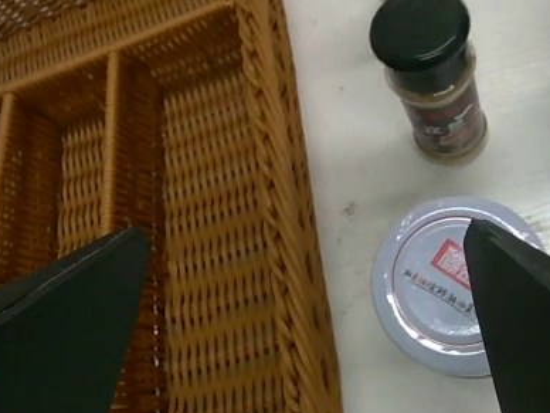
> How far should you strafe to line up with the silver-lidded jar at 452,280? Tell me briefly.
My estimate is 5.0 cm to the right.
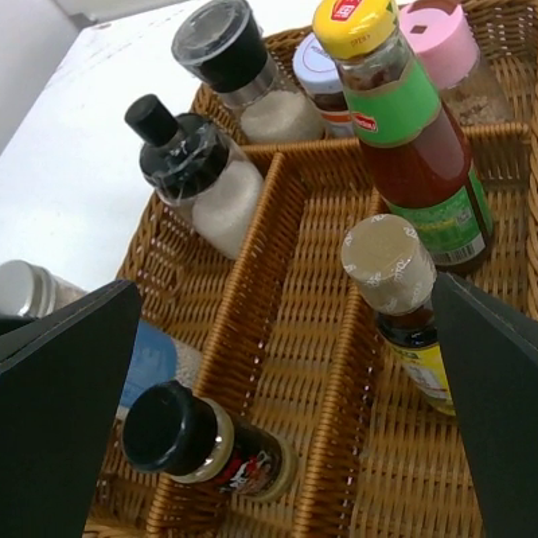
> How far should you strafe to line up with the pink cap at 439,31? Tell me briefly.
My estimate is 8.2 cm to the right.
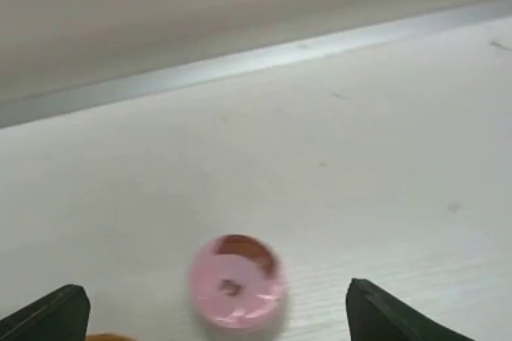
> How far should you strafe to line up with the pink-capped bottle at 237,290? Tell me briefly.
My estimate is 0.8 cm to the right.
